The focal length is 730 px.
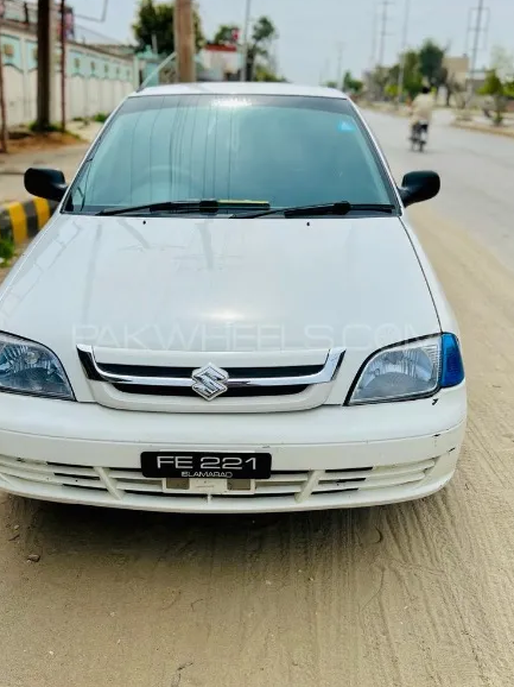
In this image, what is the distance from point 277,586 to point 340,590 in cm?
20

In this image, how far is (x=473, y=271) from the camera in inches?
241

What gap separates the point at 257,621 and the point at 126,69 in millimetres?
29783

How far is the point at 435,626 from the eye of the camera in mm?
2218

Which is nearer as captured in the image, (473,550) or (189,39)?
(473,550)

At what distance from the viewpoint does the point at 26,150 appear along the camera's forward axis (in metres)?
12.7

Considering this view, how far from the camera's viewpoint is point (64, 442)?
86.1 inches

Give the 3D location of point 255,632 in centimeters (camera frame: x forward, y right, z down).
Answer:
(218, 0, 86)

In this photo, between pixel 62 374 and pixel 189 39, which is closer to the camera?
pixel 62 374

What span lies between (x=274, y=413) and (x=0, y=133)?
1320 centimetres

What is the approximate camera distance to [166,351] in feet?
7.20

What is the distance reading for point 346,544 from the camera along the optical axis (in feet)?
8.51

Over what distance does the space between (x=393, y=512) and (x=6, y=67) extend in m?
15.3

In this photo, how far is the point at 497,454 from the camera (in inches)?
126

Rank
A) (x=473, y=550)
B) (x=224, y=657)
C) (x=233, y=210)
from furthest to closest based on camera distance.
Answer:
(x=233, y=210)
(x=473, y=550)
(x=224, y=657)

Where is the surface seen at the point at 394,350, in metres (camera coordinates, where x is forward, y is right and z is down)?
(2.31, 0.43, 0.02)

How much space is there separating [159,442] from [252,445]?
0.27m

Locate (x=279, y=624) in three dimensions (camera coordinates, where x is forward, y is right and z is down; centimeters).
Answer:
(221, 7, 84)

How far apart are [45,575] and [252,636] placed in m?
0.73

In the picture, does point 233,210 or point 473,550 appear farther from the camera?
point 233,210

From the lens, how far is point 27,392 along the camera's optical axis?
2297 mm

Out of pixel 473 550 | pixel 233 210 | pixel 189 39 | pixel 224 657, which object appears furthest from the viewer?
pixel 189 39

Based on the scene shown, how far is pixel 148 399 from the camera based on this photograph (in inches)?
86.0
